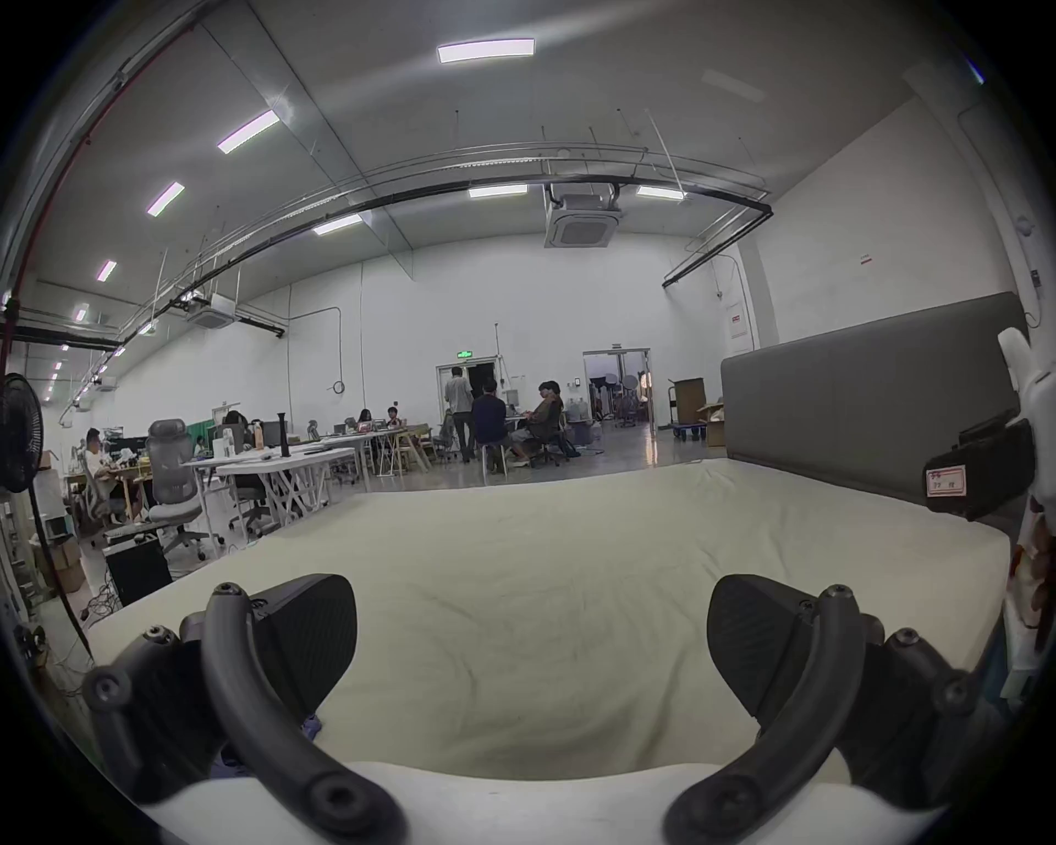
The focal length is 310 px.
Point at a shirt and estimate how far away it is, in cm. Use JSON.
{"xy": [489, 409], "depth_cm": 415.6}
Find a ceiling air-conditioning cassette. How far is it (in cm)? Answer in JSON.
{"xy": [581, 221], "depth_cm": 362.8}
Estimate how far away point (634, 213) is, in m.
6.06
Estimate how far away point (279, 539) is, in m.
0.80
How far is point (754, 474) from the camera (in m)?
1.03
